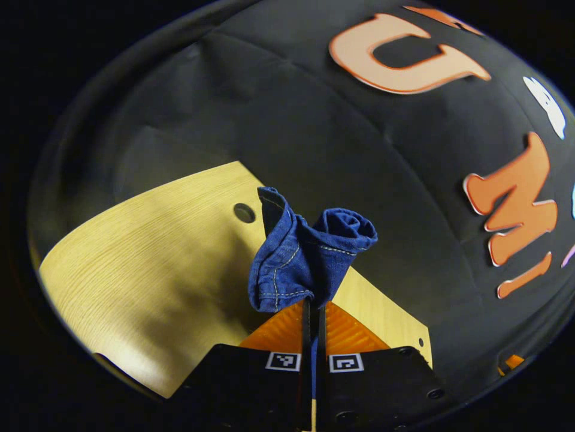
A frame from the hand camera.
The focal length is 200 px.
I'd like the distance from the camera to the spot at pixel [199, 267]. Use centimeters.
About 26.4 cm.

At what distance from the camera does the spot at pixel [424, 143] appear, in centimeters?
About 29.5 cm.

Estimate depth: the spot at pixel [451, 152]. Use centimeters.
About 27.4 cm.

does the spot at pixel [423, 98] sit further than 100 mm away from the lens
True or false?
True.

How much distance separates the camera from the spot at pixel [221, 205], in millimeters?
About 395 mm.

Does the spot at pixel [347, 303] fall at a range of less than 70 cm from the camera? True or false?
True.

